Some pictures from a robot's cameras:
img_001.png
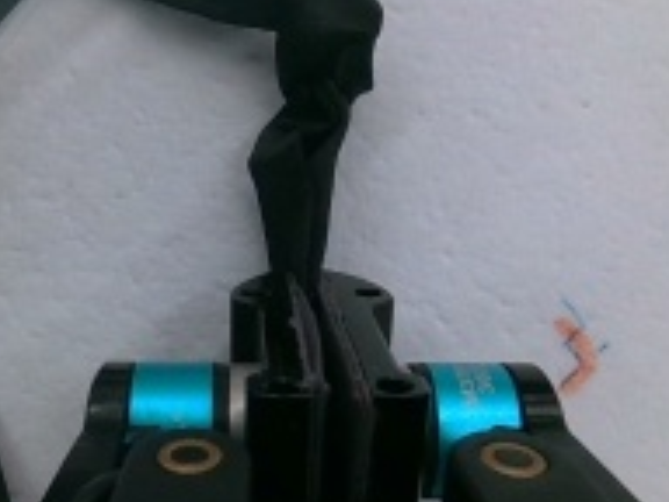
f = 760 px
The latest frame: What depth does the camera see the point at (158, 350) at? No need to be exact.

The camera sees the point at (158, 350) at a depth of 4 in.

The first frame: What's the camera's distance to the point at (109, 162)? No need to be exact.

Relative to the camera, the point at (109, 162) sits at a depth of 5 in.

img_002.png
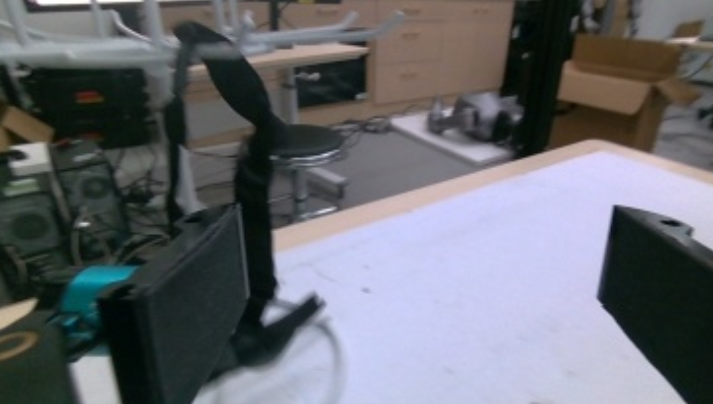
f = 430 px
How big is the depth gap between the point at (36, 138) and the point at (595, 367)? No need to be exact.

Taking the point at (595, 367) as the reference, the point at (36, 138) is farther away by 68 in.

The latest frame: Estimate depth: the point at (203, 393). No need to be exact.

The camera depth at the point at (203, 393) is 11 in.

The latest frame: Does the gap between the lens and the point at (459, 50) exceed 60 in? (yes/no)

yes

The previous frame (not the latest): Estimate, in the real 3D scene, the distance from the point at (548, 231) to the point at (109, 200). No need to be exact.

The real-world distance between the point at (548, 231) and the point at (109, 200) is approximately 3 in.

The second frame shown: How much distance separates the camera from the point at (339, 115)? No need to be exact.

Along the camera's viewing axis, the point at (339, 115) is 120 in out.

